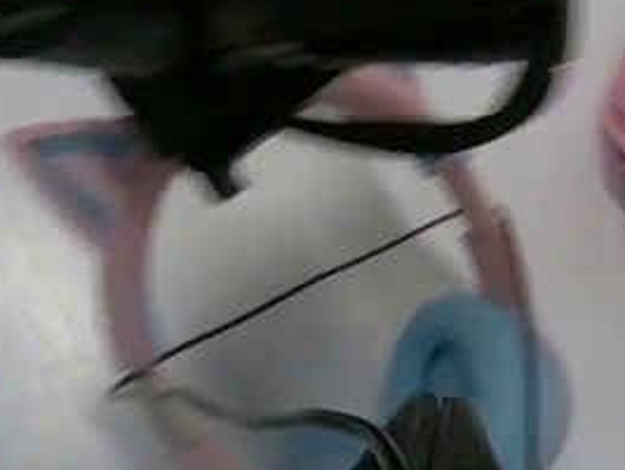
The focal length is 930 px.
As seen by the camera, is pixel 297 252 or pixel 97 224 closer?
pixel 97 224

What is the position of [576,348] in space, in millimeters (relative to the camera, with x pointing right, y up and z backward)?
(130, -56, -442)

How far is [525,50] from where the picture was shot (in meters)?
0.15

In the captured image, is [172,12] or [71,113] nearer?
[172,12]

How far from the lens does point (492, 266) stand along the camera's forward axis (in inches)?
15.35

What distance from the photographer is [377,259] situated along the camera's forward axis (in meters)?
0.45

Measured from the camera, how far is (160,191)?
0.33 m

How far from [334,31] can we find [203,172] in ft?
0.39

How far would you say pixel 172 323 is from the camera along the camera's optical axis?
0.42m

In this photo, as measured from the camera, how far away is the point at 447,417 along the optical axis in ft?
0.42

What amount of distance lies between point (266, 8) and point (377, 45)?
19mm

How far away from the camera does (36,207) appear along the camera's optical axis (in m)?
0.44

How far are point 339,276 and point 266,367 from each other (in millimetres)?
57

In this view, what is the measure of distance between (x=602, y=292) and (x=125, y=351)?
0.24 meters

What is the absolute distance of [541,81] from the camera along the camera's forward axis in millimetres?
156

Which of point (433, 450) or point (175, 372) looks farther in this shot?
point (175, 372)

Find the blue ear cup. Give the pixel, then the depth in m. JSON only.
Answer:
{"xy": [489, 379], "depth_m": 0.361}

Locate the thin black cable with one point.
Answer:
[290, 292]

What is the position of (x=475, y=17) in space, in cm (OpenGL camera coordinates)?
(2.6, 3.4, -14.4)
